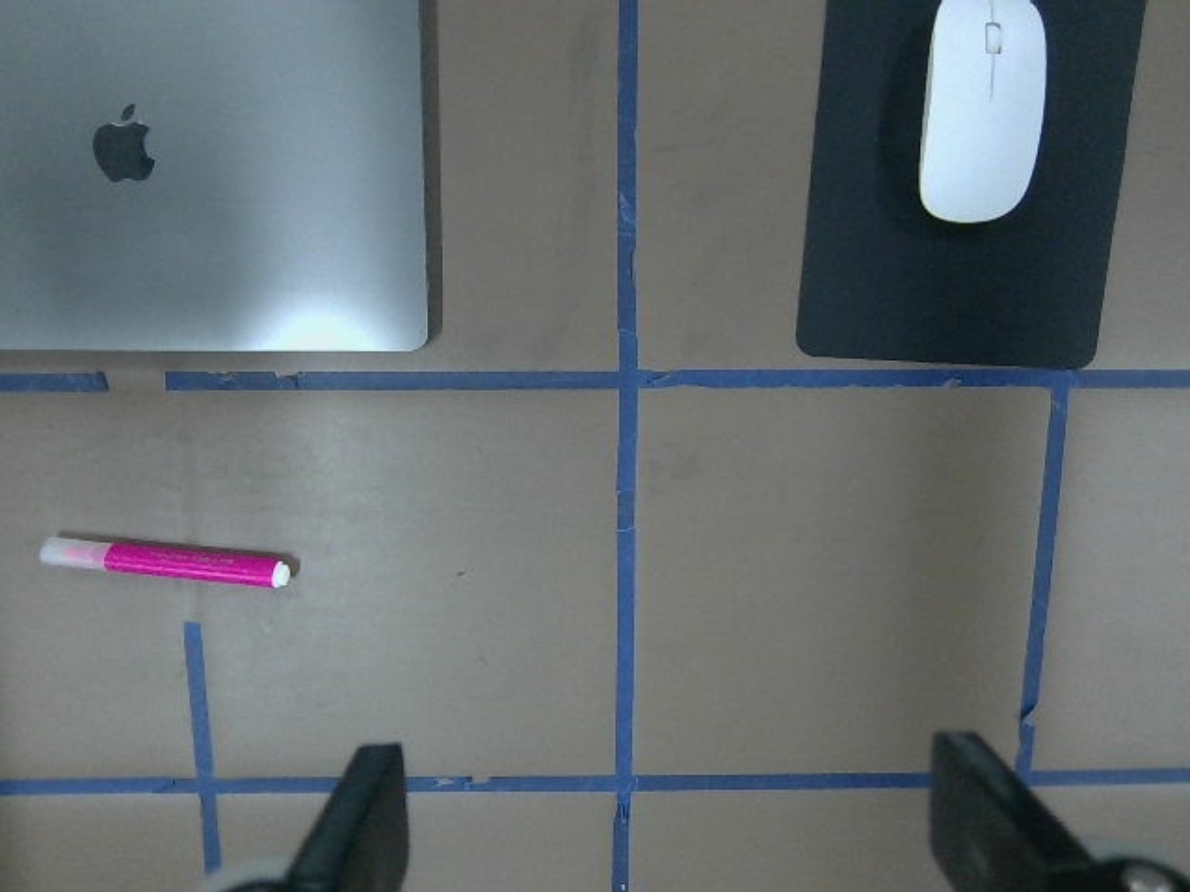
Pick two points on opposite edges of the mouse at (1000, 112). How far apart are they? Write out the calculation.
Physical size ≈ 6.0 cm
Endpoints: (925, 106), (1044, 116)
Size in the image = √((1044 − 925)² + (116 − 106)²) = 119 px
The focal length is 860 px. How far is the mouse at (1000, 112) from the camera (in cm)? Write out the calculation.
Depth = focal length × physical size ÷ size in the image = 860 × 6.0 ÷ 119 = 43.4 cm
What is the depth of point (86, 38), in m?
0.426
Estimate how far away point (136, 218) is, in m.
0.442
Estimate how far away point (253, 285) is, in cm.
44.8
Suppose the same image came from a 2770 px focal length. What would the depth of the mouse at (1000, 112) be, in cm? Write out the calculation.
Depth = focal length × physical size ÷ size in the image = 2770 × 6.0 ÷ 119 = 139.7 cm
